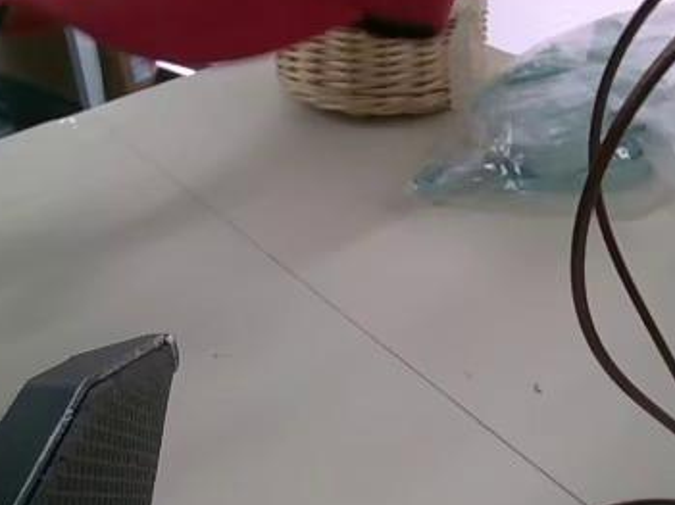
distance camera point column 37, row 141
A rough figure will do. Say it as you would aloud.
seven hundred forty-nine millimetres

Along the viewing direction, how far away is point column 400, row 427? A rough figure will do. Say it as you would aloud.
four hundred nineteen millimetres

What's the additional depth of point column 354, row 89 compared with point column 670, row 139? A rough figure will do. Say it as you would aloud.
one hundred twenty-eight millimetres

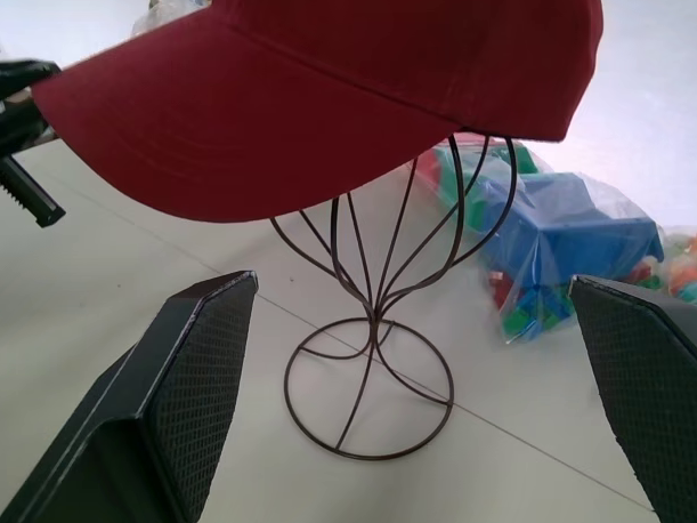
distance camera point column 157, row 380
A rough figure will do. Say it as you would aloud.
sixty-one millimetres

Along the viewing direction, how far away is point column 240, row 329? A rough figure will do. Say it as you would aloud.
ninety-two millimetres

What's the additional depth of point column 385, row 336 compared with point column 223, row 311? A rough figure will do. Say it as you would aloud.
three hundred eighty-four millimetres

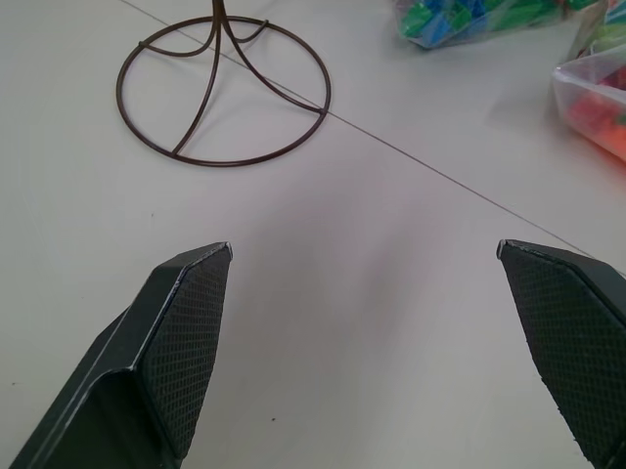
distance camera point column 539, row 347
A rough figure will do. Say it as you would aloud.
eighty-four millimetres

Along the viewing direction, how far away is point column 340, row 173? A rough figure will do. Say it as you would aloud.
two hundred seventy-one millimetres

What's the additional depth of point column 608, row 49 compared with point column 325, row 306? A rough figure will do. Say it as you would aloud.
one hundred one millimetres

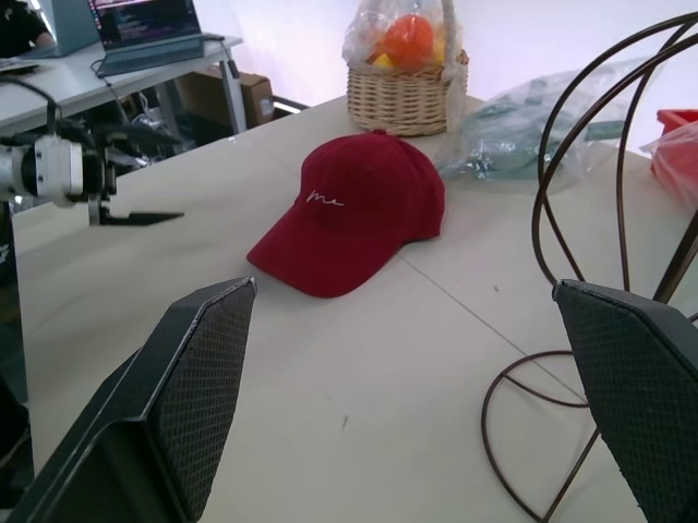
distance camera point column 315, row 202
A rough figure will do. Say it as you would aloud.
four hundred ninety-nine millimetres

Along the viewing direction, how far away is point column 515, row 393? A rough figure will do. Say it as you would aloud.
three hundred fifty-four millimetres

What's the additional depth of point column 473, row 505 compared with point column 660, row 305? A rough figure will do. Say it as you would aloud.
two hundred seventeen millimetres

